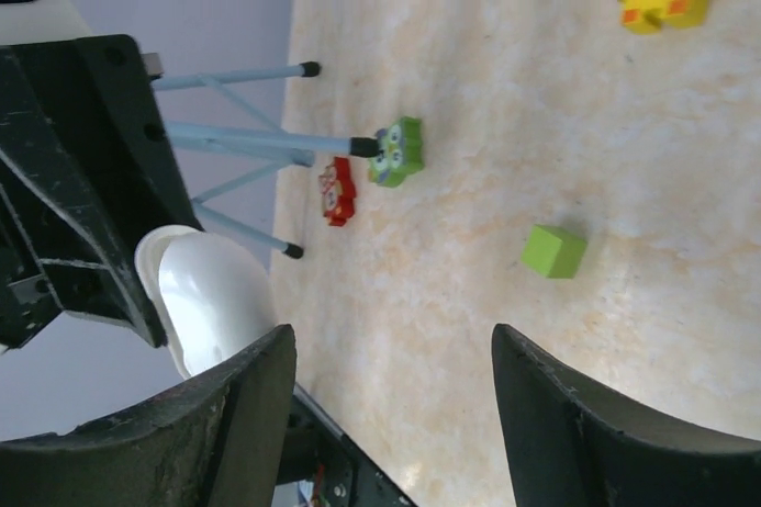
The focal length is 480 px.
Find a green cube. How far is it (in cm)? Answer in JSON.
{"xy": [552, 252], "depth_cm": 27.7}
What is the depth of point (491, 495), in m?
0.35
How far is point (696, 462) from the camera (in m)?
0.05
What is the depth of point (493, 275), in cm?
35.2
